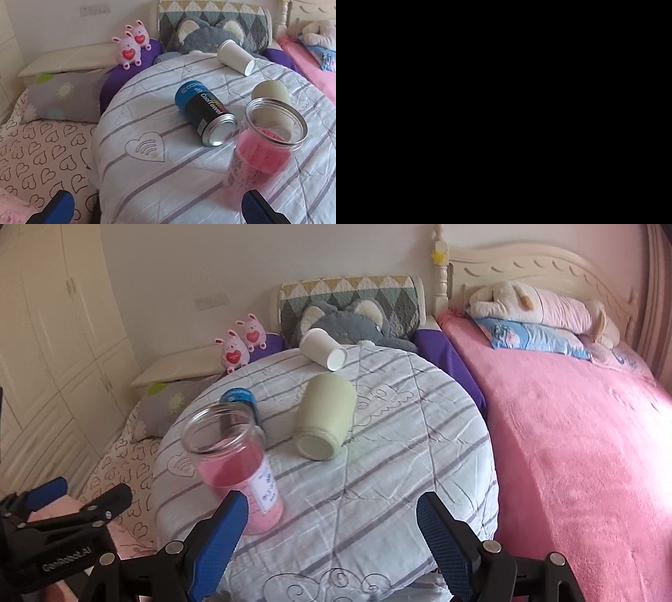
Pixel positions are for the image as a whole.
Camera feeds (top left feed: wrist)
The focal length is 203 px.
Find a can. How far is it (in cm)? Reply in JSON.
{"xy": [206, 112], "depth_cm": 29.4}
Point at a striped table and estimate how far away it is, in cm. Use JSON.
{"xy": [161, 213], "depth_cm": 24.9}
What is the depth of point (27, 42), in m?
1.509
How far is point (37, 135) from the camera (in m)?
1.024
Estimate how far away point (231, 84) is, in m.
0.443
